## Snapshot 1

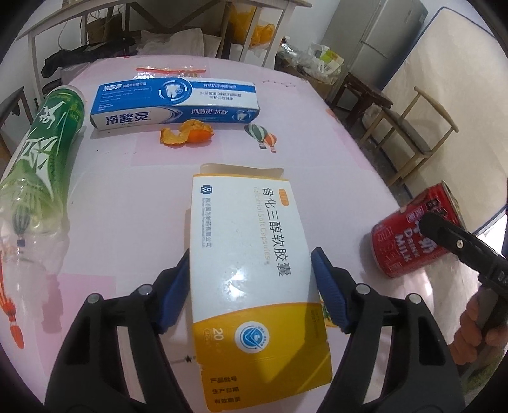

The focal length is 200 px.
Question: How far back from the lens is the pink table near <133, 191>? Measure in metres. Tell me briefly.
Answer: It's roughly 0.144 m from the lens.

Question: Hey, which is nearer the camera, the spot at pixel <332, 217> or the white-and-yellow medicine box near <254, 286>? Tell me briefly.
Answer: The white-and-yellow medicine box near <254, 286>.

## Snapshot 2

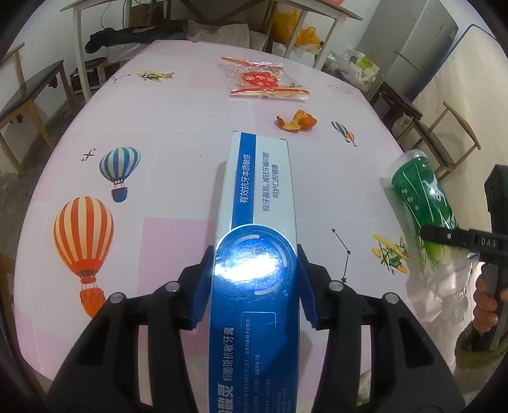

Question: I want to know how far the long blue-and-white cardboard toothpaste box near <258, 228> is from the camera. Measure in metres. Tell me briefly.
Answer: Roughly 0.113 m.

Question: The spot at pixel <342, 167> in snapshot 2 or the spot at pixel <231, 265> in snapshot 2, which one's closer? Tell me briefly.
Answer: I'd say the spot at pixel <231, 265> in snapshot 2.

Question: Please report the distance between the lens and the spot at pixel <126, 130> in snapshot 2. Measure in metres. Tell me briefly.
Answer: It's roughly 0.168 m from the lens.

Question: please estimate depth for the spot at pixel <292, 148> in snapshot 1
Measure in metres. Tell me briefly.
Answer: Approximately 0.234 m.

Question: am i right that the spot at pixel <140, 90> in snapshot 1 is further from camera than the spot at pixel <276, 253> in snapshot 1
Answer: Yes.

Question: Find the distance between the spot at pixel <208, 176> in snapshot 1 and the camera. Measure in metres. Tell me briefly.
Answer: Depth: 0.125 m.

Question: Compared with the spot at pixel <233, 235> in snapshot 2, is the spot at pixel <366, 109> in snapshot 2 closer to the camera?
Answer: No.

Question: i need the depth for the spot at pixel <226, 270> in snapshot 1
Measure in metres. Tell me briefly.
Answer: The depth is 0.092 m.

